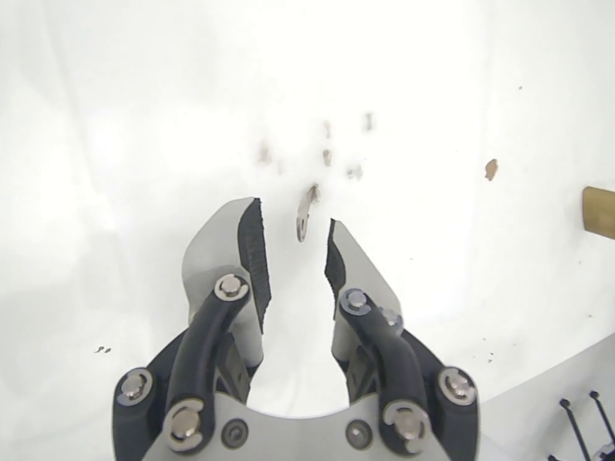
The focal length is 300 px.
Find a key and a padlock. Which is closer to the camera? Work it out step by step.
Key: pixel (305, 212), depth ≈ 15.6 cm
Padlock: pixel (607, 214), depth ≈ 22.5 cm
Compare the depths: 15.6 < 22.5
Answer: key
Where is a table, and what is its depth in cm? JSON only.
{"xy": [117, 83], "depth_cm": 11.2}
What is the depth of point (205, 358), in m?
0.07
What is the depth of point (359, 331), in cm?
8.0
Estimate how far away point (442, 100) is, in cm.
16.3
